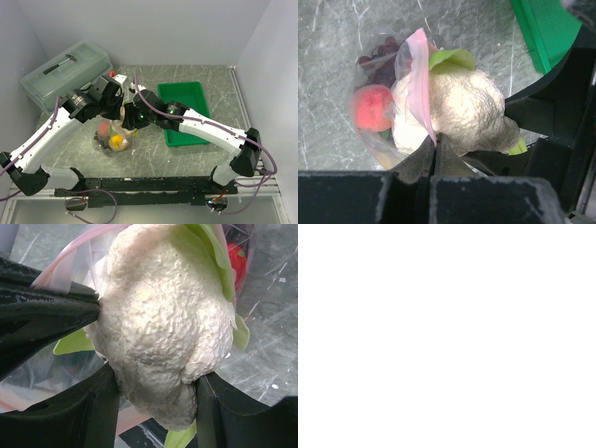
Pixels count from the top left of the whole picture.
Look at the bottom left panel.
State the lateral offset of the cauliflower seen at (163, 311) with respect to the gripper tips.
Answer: Right by 0.003 metres.
